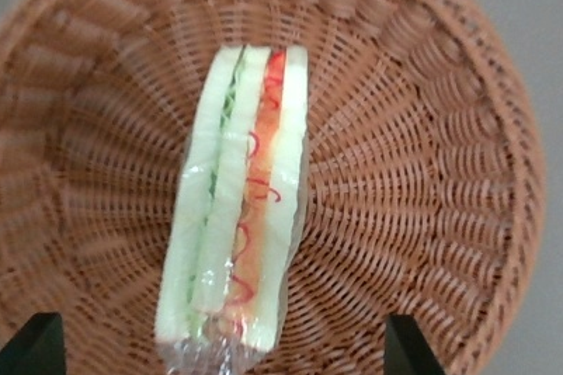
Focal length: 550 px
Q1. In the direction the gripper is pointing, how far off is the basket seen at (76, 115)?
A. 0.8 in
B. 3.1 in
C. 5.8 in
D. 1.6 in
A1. C

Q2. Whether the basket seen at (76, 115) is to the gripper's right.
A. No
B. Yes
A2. A

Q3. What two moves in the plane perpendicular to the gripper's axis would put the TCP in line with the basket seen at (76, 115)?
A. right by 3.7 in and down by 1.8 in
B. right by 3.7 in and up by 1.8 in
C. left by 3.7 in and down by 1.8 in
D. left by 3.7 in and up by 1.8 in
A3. D

